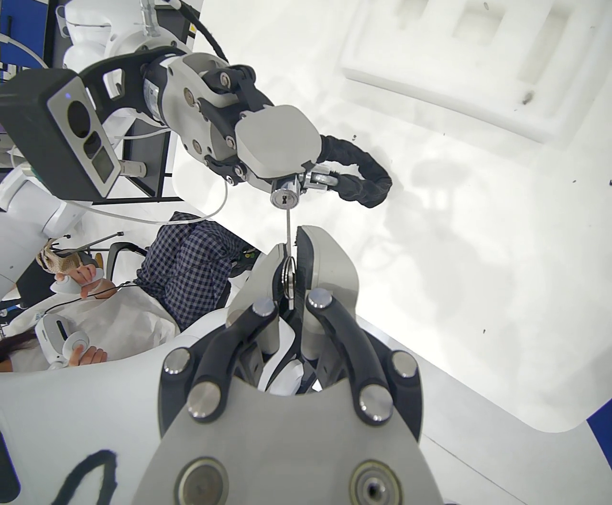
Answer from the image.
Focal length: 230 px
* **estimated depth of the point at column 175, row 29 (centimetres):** 77.5
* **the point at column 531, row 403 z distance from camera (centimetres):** 32.0
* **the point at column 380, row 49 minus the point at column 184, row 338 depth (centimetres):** -8.1
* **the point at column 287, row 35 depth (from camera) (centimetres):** 40.3
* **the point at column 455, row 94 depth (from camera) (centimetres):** 27.7
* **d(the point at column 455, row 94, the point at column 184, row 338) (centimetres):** 54.9
